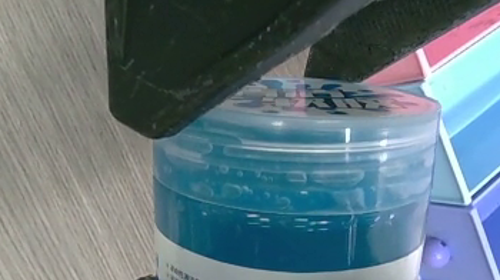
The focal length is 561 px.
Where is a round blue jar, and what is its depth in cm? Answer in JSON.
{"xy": [292, 266], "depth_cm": 10.5}
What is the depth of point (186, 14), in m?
0.08
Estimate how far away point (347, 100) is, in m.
0.12
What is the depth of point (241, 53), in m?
0.08
